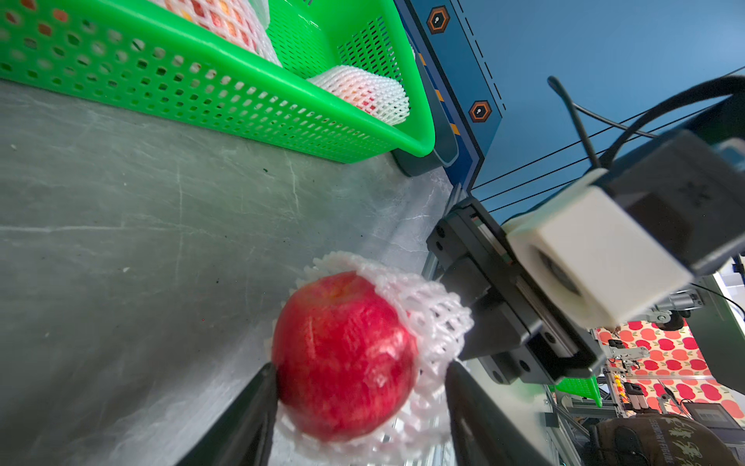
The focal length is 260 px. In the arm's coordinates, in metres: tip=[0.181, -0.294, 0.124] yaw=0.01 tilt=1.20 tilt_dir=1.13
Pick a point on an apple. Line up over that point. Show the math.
Apple: at (345, 352)
Going straight down, the gripper lands at: (364, 376)
Gap right in the image ~ -0.014 m
Gap up in the image ~ 0.006 m
Image right, in the arm's axes = (cos(yaw), sin(yaw)) = (cos(0.01), sin(0.01)) = (1.000, 0.010)
Image up, in the arm's axes = (-sin(yaw), cos(yaw)) = (-0.010, 1.000)
Move = gap right * image right + gap up * image up = -0.014 * (1.000, 0.010) + 0.006 * (-0.010, 1.000) = (-0.014, 0.006) m
Goal = tip + move = (0.181, -0.294) + (-0.014, 0.006) = (0.167, -0.288) m
Distance to move = sqrt((-0.014)**2 + 0.006**2) = 0.015 m
Lined up before moving (within 0.02 m)? 0.015 < 0.02, so yes
